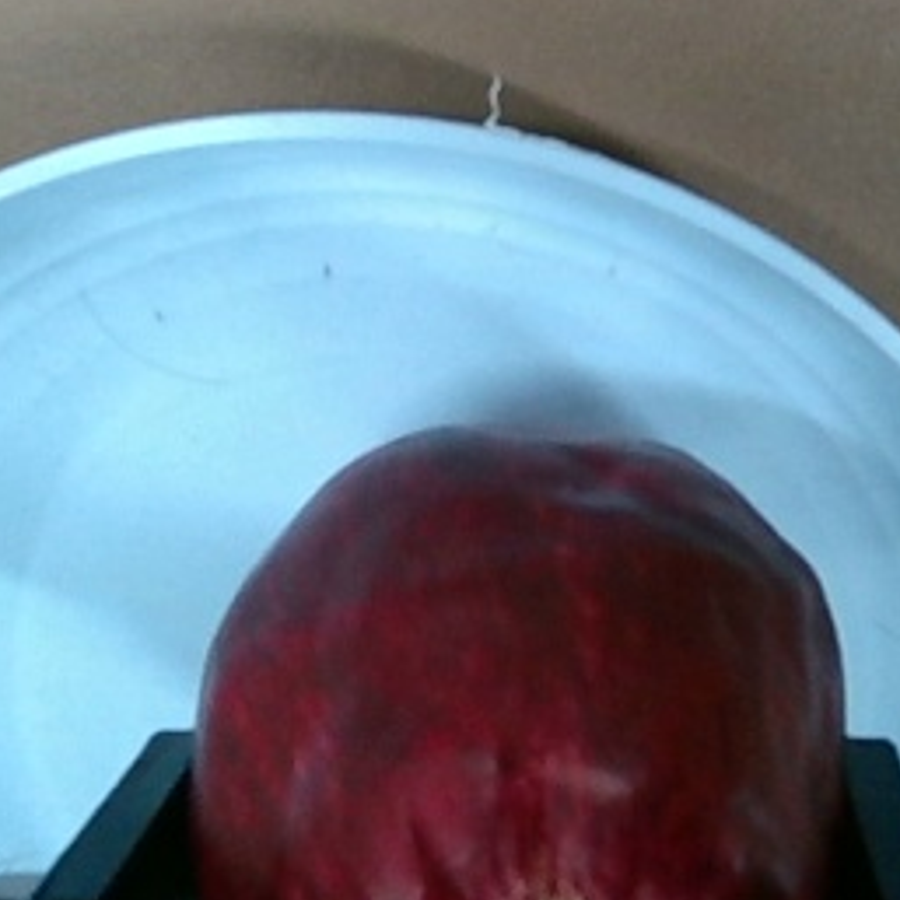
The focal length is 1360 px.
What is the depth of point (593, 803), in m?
0.112
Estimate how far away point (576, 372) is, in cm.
18.6
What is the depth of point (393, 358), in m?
0.185
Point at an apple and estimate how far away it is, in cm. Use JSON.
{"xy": [520, 786], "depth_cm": 11.2}
